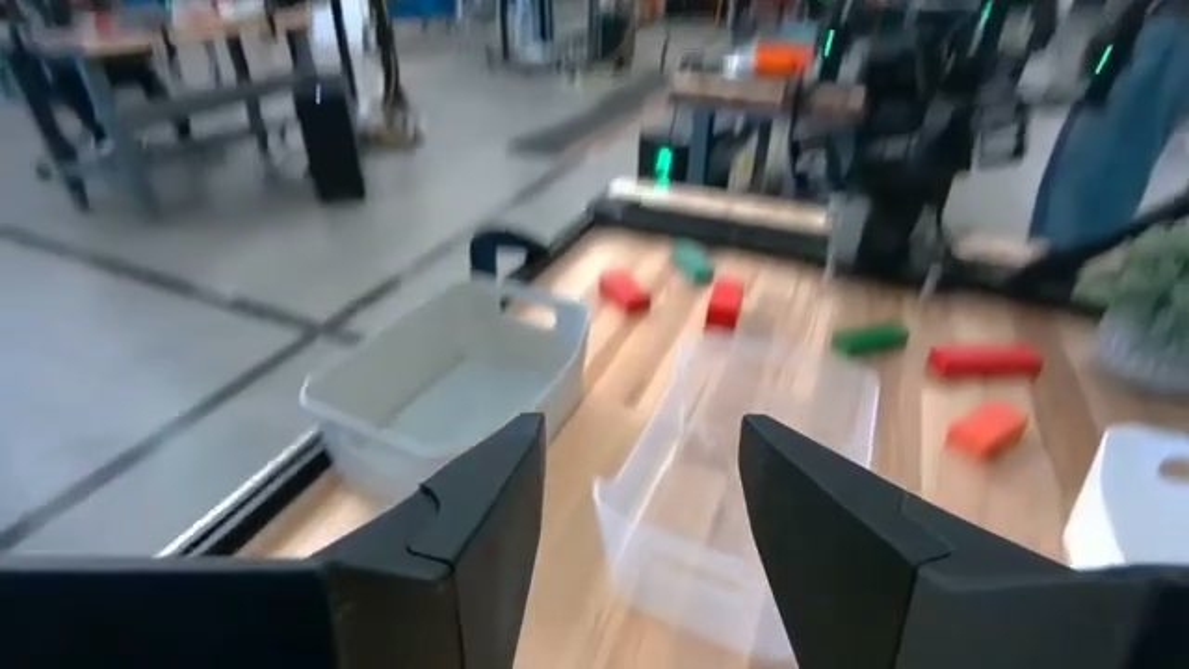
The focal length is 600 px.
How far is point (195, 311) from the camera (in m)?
2.244
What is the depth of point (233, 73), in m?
3.283
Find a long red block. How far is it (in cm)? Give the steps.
Location: (955, 361)
Opposite edges: (927, 362), (1041, 360)
Span in the image = √((1041 − 927)² + (362 − 360)²) = 114 px
Actual span ≈ 10.0 cm
Distance = focal length × actual span ÷ span in the image = 600 × 10.0 ÷ 114 = 52.6 cm
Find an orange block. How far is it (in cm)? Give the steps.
Location: (985, 433)
Opposite edges: (975, 411), (999, 451)
Span in the image = √((999 − 975)² + (451 − 411)²) = 47 px
Actual span ≈ 3.4 cm
Distance = focal length × actual span ÷ span in the image = 600 × 3.4 ÷ 47 = 43.4 cm
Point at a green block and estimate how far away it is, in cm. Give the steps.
Location: (868, 341)
Opposite edges: (833, 345), (908, 333)
Span in the image = √((908 − 833)² + (345 − 333)²) = 76 px
Actual span ≈ 7.7 cm
Distance = focal length × actual span ÷ span in the image = 600 × 7.7 ÷ 76 = 60.8 cm
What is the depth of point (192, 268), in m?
2.530
